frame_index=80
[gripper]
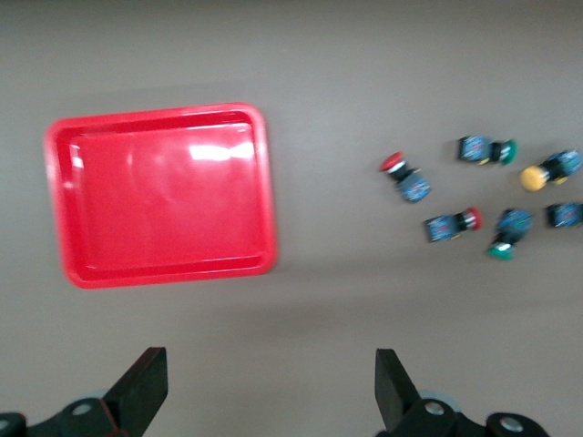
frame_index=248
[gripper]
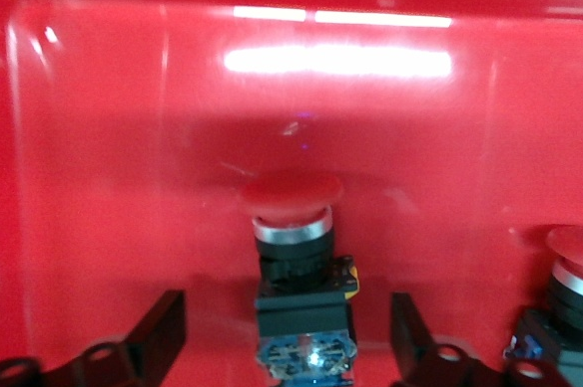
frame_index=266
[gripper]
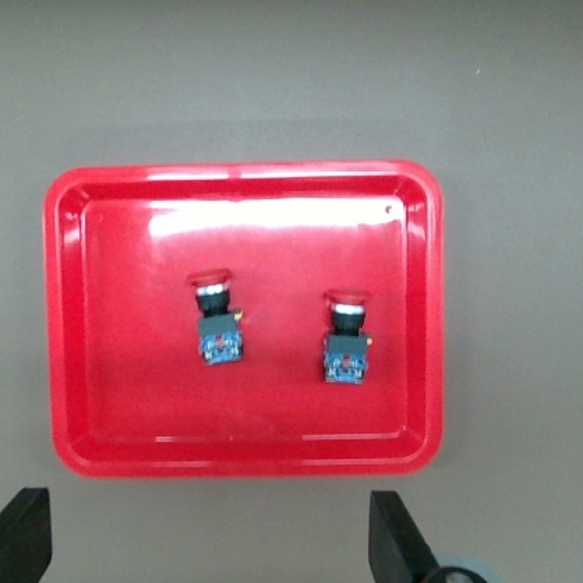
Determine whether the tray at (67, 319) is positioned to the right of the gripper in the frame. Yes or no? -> No
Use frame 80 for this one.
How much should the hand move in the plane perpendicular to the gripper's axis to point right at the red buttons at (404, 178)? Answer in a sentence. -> That's 180 mm right and 97 mm up.
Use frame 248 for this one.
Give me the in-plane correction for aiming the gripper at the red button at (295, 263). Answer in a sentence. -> I'd say 4 mm right and 29 mm up.
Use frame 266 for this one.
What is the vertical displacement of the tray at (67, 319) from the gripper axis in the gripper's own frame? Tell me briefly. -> Roughly 18 mm up.
